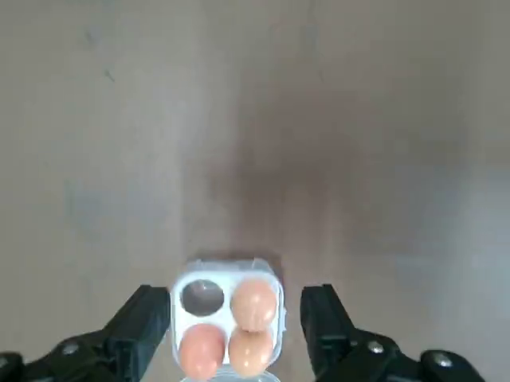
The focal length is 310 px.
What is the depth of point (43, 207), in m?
0.28
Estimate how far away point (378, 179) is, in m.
0.31
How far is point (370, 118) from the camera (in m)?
0.30
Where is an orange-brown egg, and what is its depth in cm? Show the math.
Pixel: (250, 349)
Endpoints: (229, 351), (271, 354)
Span in pixels = √((271 − 229)² + (354 − 351)²) = 42 px
Physical span ≈ 3.9 cm
Depth = focal length × physical span ÷ span in pixels = 310 × 3.9 ÷ 42 = 28.8 cm
